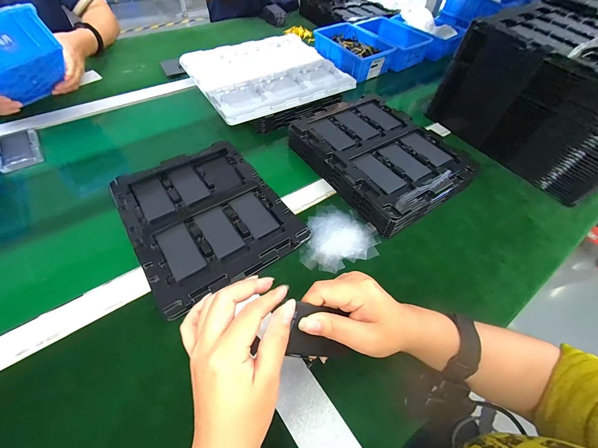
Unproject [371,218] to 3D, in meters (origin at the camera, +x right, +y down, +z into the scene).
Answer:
(0.114, -0.008, 0.423)

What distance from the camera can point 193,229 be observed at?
403mm

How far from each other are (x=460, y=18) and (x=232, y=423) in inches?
44.05

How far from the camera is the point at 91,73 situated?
0.64 metres

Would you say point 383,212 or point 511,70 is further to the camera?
point 511,70

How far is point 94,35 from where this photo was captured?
65.3cm

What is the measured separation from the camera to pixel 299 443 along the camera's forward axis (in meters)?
0.27

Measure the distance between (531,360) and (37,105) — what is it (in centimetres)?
91.5

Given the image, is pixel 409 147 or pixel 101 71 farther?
pixel 101 71

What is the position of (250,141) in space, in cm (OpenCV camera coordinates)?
(-10.8, -18.0, 59.2)

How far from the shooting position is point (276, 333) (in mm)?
199

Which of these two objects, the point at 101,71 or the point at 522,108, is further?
the point at 101,71

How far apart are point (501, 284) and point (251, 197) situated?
394 millimetres

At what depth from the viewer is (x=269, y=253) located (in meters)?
0.38

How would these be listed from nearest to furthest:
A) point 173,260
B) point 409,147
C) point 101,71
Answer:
point 173,260
point 409,147
point 101,71

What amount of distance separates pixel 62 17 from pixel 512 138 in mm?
1135

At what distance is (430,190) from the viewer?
0.41 m

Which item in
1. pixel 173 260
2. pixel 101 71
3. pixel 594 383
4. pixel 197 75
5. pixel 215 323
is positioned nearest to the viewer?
pixel 215 323

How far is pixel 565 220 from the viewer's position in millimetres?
467

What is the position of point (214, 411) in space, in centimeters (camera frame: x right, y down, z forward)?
(-5.5, 12.2, 17.7)

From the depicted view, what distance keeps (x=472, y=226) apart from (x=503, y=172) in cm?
16.9

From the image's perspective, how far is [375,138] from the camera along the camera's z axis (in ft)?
1.59

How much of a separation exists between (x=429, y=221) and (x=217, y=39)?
75.0cm
